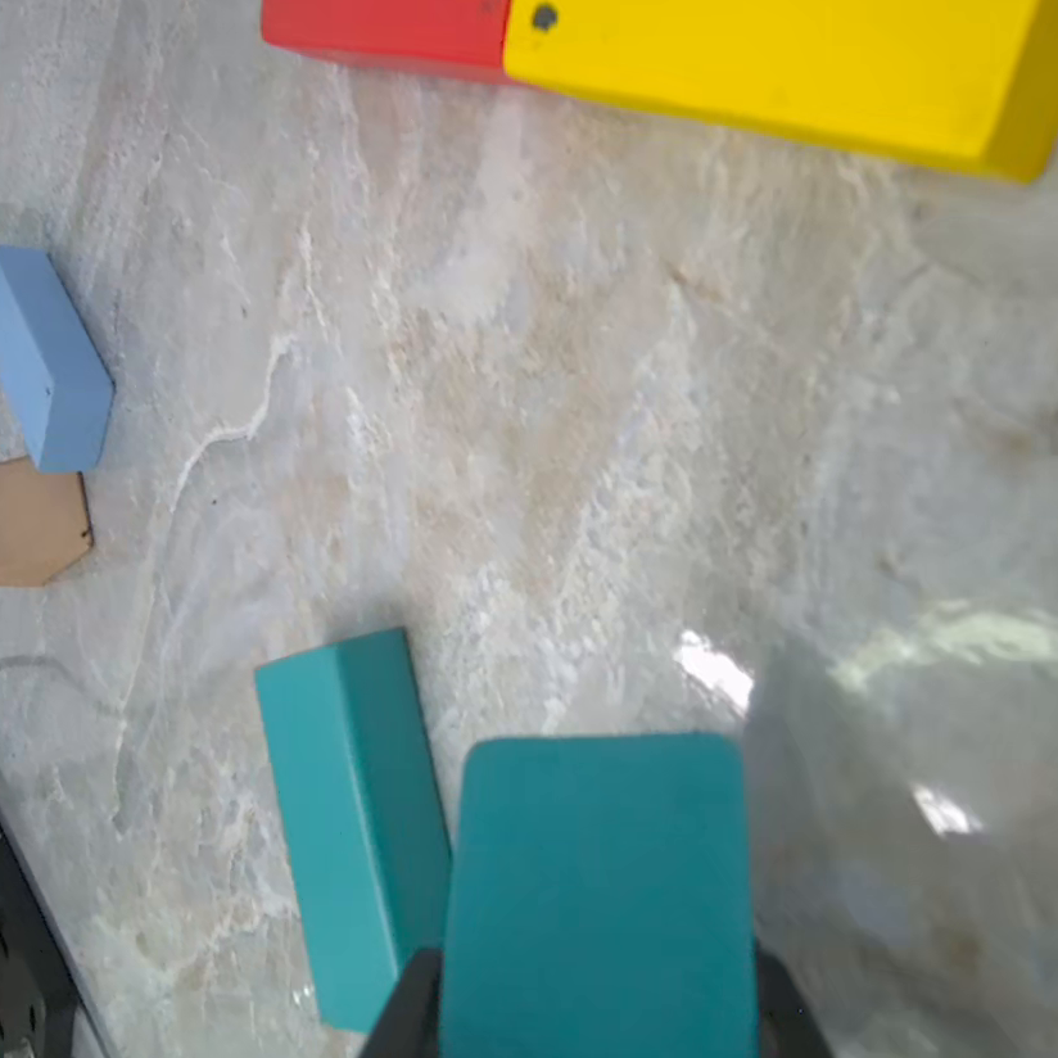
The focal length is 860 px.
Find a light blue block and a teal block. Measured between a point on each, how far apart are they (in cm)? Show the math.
Light blue block: at (57, 385), depth ~ 21.8 cm
Teal block: at (597, 984), depth ~ 8.1 cm
Gap in the image plane ~ 15.4 cm
Depth gap = 21.8 - 8.1 = 13.7 cm
Distance = sqrt(gap in the image plane**2 + depth gap**2) = sqrt(15.4**2 + 13.7**2) = 20.6 cm
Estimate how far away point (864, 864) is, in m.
0.099
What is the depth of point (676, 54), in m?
0.089
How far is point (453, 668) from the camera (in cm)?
14.5
